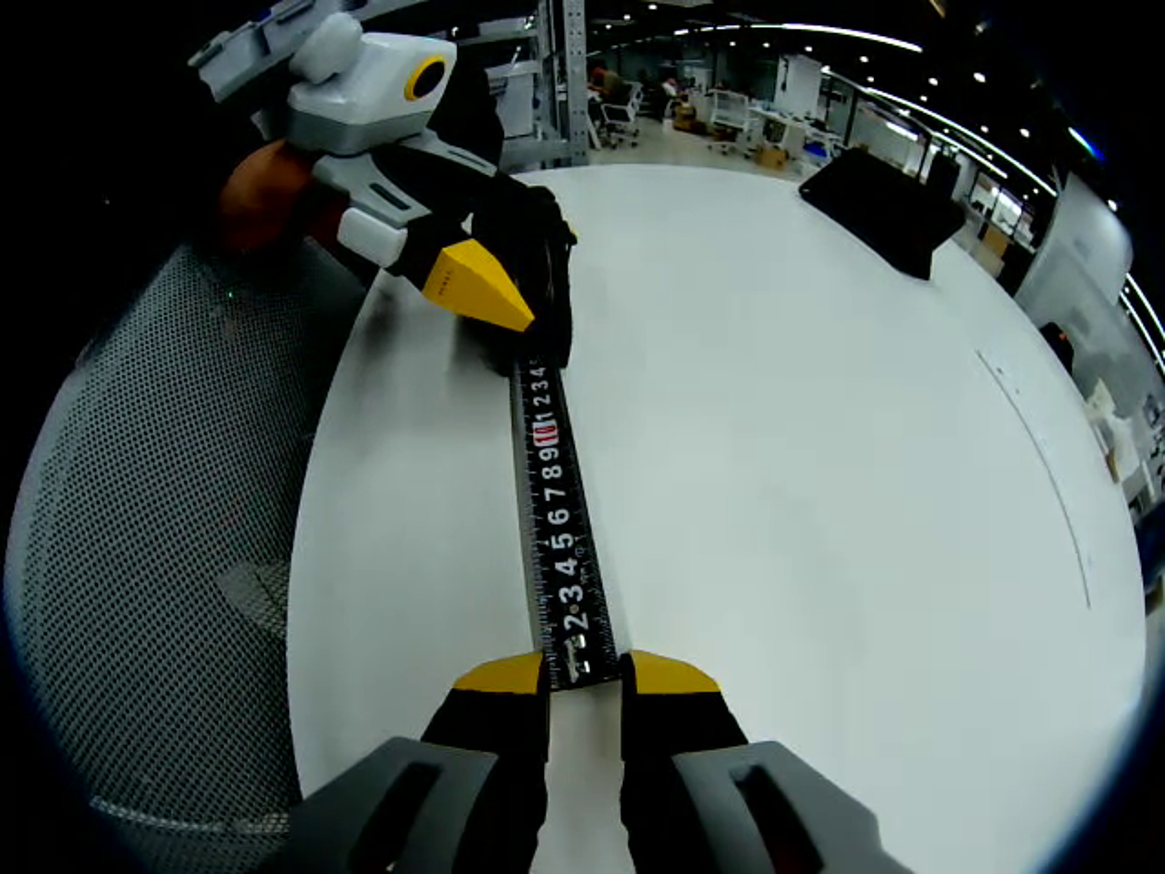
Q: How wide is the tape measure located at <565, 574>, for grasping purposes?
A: Probably around 2.4 cm.
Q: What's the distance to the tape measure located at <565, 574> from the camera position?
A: It's 12.3 cm away.
